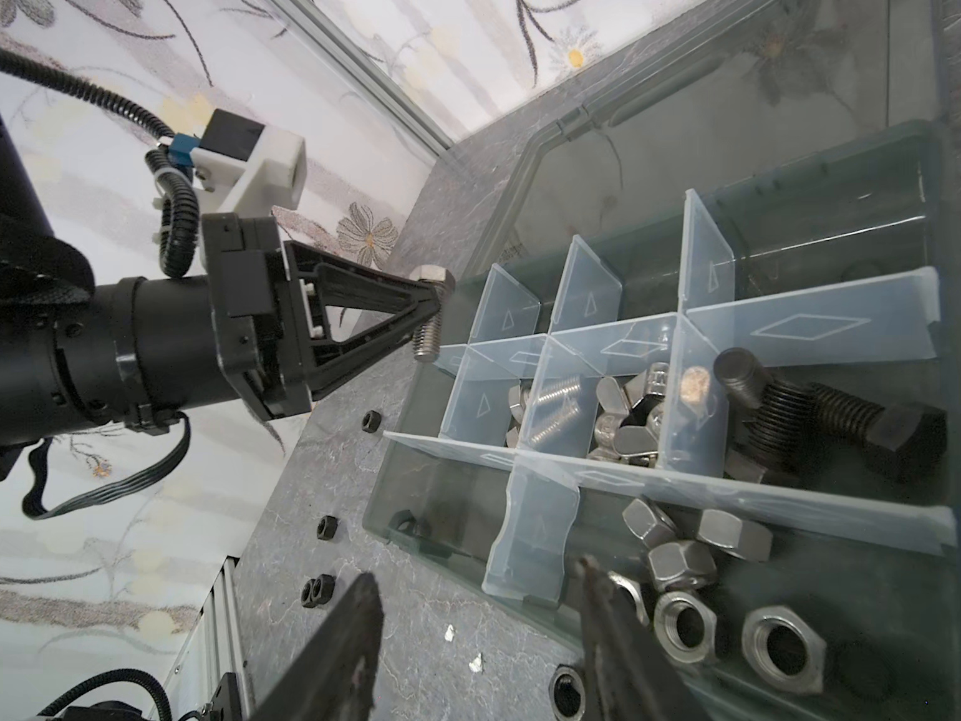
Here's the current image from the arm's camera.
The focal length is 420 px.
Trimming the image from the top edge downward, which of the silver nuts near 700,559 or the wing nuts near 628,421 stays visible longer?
the silver nuts

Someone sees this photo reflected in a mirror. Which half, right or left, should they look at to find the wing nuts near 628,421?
left

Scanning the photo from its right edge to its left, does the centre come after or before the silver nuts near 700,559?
after

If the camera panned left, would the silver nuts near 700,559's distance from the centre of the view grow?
yes

